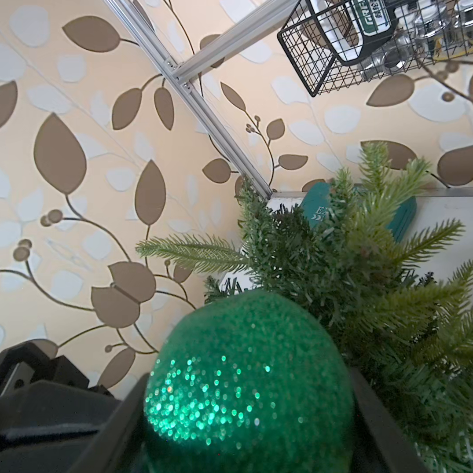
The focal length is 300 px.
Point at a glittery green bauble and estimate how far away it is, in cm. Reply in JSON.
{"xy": [250, 404], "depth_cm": 6.6}
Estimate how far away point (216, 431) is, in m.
0.065
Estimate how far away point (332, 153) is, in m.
0.677
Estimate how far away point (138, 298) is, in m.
0.744
